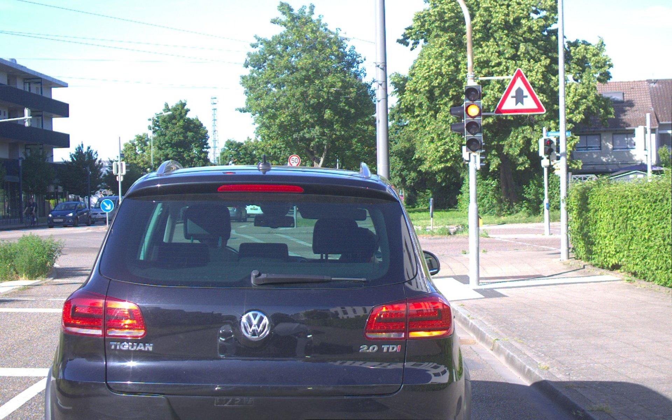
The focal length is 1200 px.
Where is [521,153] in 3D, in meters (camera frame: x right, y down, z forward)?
(7.68, -2.14, 49.03)

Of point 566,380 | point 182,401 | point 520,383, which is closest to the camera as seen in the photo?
point 182,401

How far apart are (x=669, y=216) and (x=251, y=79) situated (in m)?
54.4

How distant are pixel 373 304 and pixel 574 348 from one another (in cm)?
691

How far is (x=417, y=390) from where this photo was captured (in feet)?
15.6

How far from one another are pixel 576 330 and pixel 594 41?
1613 inches

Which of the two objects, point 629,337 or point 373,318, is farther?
point 629,337

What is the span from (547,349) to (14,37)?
38.2 feet

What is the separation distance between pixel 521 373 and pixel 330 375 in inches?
250

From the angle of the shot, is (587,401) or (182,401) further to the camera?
(587,401)

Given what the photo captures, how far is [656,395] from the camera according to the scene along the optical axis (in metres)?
8.59

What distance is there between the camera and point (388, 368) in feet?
15.4

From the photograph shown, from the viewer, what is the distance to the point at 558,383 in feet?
30.5

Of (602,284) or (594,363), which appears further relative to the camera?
(602,284)

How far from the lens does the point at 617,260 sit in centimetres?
2059

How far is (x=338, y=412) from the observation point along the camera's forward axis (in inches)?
183

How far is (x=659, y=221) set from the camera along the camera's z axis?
17.7 metres

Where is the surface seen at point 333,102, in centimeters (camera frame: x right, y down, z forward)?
(-1, -579, 6758)

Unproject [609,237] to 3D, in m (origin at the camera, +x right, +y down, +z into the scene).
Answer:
(4.81, 0.55, 20.89)

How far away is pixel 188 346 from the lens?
4699 millimetres

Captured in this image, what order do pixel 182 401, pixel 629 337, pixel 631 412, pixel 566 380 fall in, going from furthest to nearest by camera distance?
pixel 629 337 > pixel 566 380 > pixel 631 412 > pixel 182 401

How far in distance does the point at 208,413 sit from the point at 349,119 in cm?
6259

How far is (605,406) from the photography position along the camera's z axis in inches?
326
